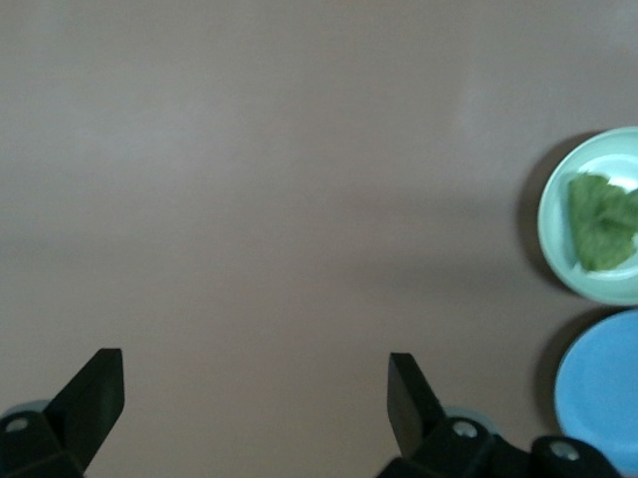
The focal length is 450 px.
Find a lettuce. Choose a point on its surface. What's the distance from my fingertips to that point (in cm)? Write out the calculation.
Where the fingertips would meet: at (256, 374), depth ≈ 16.4 cm
Lettuce: at (604, 223), depth ≈ 51.0 cm
Ahead = object depth - fingertip depth = 51.0 - 16.4 = 34.6 cm
Right of the fingertips ≈ 37.6 cm
Down from the fingertips ≈ -3.9 cm
Distance = √(ahead² + right² + down²) = √(34.6² + 37.6² + (-3.9)²) = 51.2 cm
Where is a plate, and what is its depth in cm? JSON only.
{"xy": [560, 233], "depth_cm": 52.4}
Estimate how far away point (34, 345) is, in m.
0.569
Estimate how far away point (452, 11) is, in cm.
51.6
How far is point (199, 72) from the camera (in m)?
0.533
